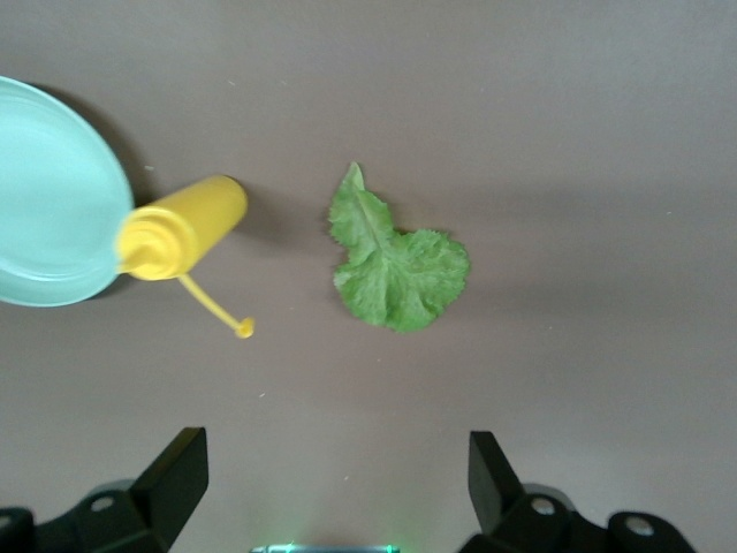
Would the yellow squeeze bottle @ (167,235) have to shift right in the image to move horizontally toward the green lettuce leaf? Yes.
Trimming one side off the image so that the yellow squeeze bottle @ (167,235) stays in, which side goes, the right or left? Right.
Does the green lettuce leaf fail to be farther from the camera than the yellow squeeze bottle @ (167,235)? No.
Suppose I mirror this picture across its horizontal axis. Would the mint-green plate @ (65,190) then appear on the right or left? Left.
Coming at the green lettuce leaf from the side nearest the gripper: is that from the right or left in the image? Left.
